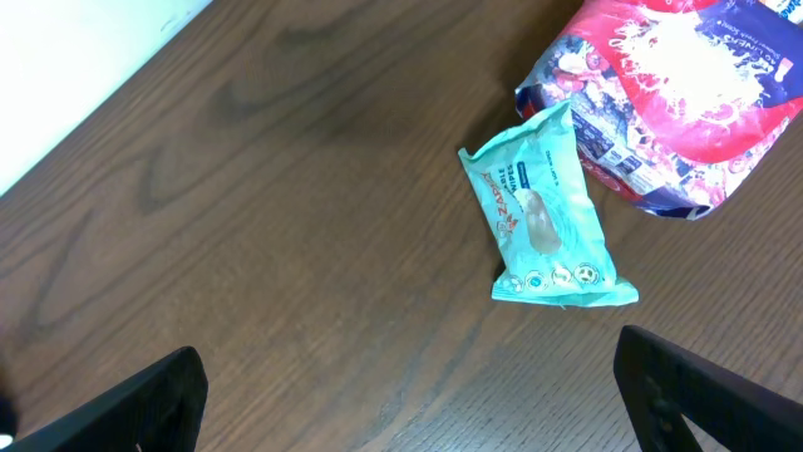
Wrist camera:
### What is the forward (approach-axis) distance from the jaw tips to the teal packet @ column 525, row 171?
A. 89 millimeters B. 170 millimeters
B. 170 millimeters

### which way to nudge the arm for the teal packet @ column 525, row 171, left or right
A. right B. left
A. right

